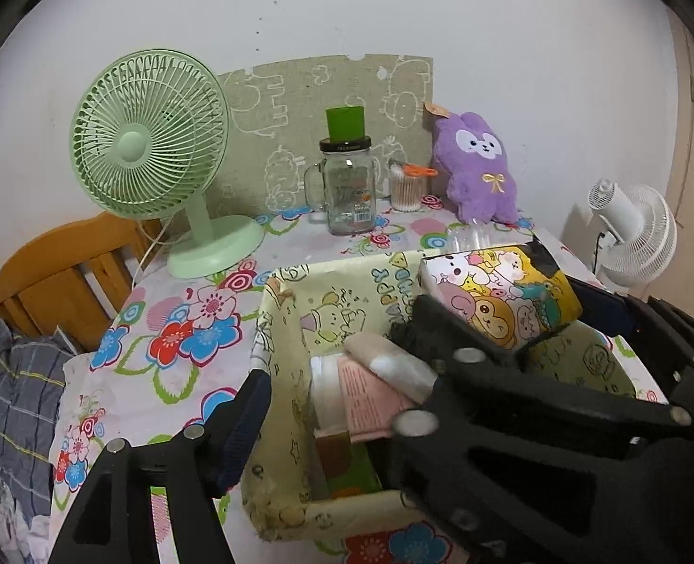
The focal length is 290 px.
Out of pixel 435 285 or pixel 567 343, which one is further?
pixel 567 343

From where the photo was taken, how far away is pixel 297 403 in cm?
16.4

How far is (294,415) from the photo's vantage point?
5.92 inches

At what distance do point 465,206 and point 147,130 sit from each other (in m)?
0.453

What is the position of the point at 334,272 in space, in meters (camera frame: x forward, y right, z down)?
(0.194, -0.008, -0.006)

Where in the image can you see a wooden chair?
[64,280]

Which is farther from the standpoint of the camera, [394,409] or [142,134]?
[142,134]

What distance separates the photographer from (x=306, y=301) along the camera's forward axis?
20.4 centimetres

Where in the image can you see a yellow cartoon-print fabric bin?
(281, 347)

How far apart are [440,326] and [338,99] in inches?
18.82

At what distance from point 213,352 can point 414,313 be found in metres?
0.231

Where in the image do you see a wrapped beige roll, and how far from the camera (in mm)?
(389, 361), 169 mm

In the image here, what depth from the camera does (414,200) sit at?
0.482m

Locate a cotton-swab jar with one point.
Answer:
[408, 187]

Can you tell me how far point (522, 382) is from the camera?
2.10 inches

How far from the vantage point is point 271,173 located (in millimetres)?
496

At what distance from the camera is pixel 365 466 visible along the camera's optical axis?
0.134 metres

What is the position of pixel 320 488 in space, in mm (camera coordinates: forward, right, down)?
(136, -16, 119)

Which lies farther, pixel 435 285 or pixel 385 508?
pixel 435 285

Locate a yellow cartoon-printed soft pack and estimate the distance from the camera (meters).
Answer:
(502, 295), 0.107 meters

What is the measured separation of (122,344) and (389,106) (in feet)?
1.829

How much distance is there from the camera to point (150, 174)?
251 millimetres

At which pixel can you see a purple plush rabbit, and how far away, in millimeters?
(478, 168), 409 millimeters
